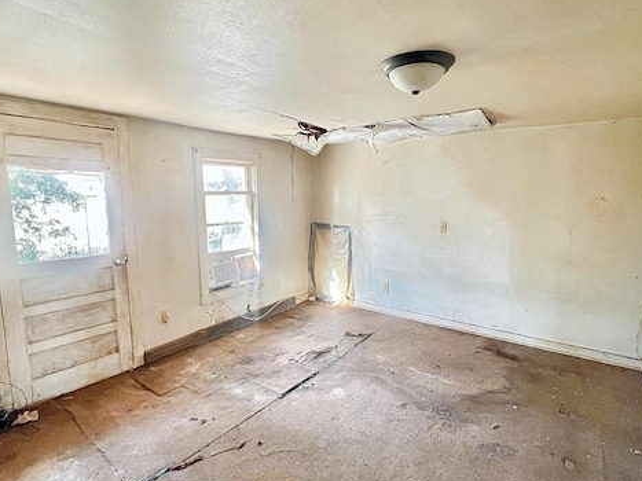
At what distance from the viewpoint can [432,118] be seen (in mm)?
3084

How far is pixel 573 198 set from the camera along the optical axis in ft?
11.0

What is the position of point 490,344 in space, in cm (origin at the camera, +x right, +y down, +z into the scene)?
(172, 106, 369)

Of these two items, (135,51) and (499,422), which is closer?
(135,51)

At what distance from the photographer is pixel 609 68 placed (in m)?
1.86

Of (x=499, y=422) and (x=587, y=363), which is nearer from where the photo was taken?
(x=499, y=422)

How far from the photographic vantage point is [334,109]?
2757 millimetres

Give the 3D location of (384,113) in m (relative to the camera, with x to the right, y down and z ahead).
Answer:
(0.51, -1.03, 2.94)

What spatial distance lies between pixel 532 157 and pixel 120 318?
13.3 feet

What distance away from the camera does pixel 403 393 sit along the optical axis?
2.78 metres

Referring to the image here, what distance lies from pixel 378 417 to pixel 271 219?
2691 millimetres

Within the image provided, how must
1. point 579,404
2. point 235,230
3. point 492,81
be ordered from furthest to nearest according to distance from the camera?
1. point 235,230
2. point 579,404
3. point 492,81

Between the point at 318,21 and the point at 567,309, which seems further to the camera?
the point at 567,309

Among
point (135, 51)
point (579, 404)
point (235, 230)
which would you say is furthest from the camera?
point (235, 230)

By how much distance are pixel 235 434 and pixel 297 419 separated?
1.38ft

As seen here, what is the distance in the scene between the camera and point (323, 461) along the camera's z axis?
6.76ft

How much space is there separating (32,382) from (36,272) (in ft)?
2.62

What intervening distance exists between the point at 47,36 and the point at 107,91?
2.74 ft

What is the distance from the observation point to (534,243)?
359 centimetres

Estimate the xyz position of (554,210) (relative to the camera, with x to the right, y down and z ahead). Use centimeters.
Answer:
(219, -28, 346)

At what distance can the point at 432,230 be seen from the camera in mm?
4161

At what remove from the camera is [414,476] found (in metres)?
1.96

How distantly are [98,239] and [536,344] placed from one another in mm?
4178
